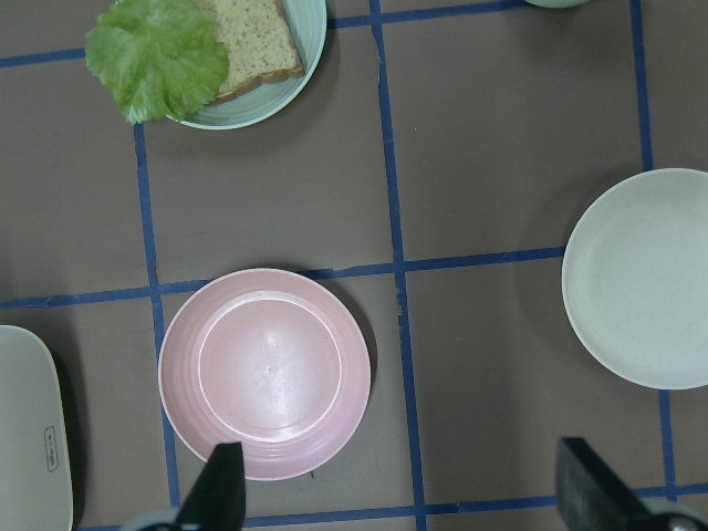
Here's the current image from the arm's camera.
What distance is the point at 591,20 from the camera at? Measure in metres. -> About 0.487 metres
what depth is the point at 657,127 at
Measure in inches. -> About 19.2 inches
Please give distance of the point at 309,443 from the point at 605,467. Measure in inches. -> About 16.0 inches
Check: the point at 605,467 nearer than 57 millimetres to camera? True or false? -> False
